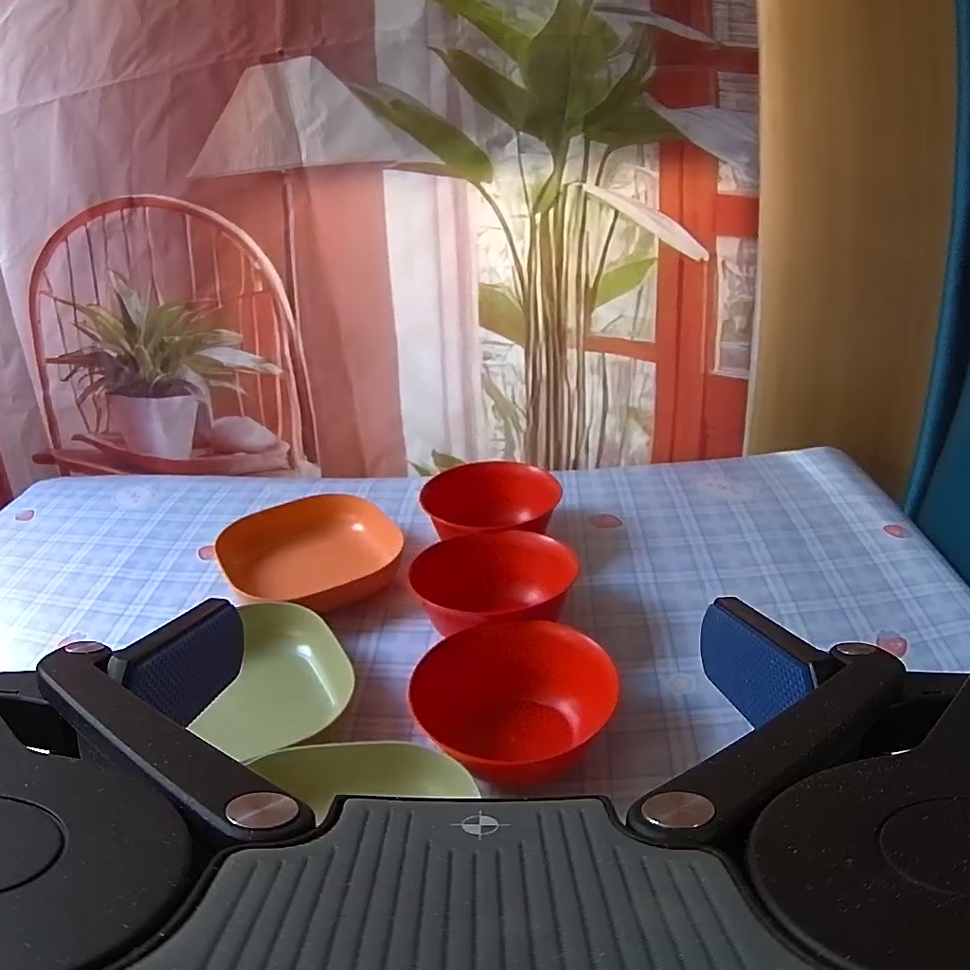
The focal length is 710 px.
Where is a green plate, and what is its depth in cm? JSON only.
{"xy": [283, 675], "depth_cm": 45.7}
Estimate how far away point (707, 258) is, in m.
0.701
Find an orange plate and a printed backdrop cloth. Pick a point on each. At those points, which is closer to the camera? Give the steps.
Orange plate: pixel (312, 549), depth ~ 61.6 cm
Printed backdrop cloth: pixel (316, 154), depth ~ 71.1 cm
Compare the depths: 61.6 < 71.1
Closer to the camera: orange plate
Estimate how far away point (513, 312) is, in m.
0.762
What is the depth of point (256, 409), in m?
0.852
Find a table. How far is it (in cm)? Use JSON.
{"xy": [743, 533], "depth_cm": 59.4}
